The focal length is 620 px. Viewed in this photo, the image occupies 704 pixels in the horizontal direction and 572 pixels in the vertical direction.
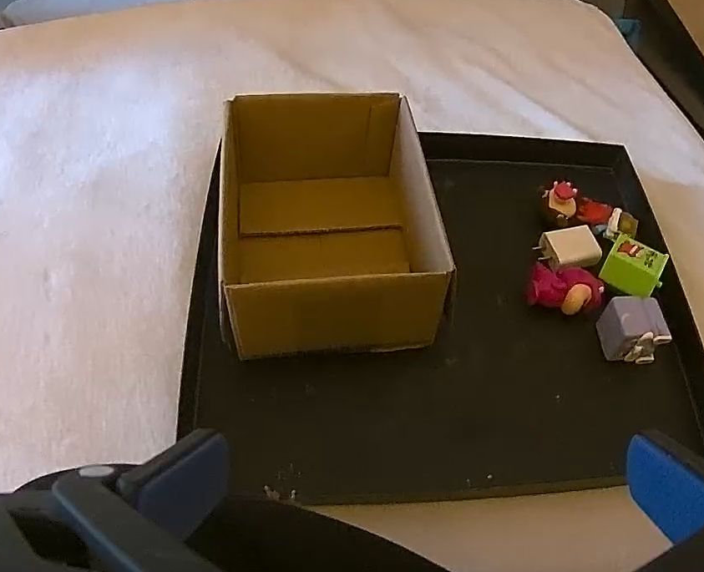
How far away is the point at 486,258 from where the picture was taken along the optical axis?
52.7cm

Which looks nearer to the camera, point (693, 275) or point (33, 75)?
point (693, 275)

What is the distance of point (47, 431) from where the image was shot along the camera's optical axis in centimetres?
41.5

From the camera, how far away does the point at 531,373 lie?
46.0 cm

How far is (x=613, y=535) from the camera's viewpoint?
37.9 cm

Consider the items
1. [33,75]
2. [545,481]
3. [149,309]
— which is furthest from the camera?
[33,75]

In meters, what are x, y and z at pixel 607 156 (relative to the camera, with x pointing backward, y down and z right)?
(-0.592, -0.135, 0.261)

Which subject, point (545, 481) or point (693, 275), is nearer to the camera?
point (545, 481)

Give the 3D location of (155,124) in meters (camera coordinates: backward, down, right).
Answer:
(-0.640, -0.174, -0.217)

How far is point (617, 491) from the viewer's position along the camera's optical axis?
39.9 cm

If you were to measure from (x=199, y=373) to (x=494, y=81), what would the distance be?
0.496 m

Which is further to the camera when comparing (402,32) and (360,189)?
(402,32)

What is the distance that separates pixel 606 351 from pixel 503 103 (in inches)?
13.52

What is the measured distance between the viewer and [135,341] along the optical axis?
46.5 centimetres

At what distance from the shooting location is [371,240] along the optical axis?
0.523 m

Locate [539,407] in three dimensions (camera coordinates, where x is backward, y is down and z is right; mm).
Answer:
(-442, 91, 138)

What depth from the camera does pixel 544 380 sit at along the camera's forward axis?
0.456 m

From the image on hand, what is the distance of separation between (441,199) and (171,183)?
25.7 centimetres

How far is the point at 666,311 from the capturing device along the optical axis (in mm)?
496

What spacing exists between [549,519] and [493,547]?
0.044 meters

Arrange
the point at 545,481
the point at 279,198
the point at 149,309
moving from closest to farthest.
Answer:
the point at 545,481
the point at 149,309
the point at 279,198

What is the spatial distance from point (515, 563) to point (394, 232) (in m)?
0.287

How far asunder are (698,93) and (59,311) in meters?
0.831
